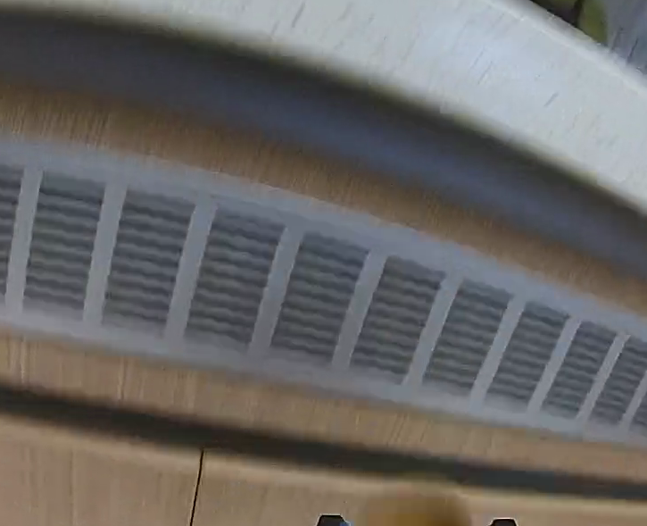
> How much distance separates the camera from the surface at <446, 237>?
Around 241 mm.
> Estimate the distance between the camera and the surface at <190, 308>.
Around 230 mm.
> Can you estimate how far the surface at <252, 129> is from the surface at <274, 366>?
Around 104 mm.
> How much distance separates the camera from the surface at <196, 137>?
Around 213 mm.
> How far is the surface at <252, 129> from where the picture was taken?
Around 216 mm.
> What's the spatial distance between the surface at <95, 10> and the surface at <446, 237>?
Around 175 mm.
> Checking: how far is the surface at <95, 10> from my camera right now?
Around 173 mm.
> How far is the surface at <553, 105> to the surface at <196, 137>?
Around 142 mm.
